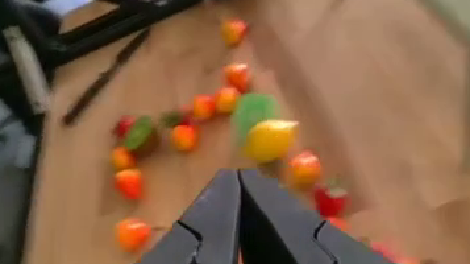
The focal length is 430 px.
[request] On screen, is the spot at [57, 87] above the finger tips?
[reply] Yes
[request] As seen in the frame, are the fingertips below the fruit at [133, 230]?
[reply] No
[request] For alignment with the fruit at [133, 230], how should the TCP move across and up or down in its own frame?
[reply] Left 8.5 centimetres, then down 22.7 centimetres
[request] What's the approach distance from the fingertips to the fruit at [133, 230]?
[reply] 28.7 centimetres
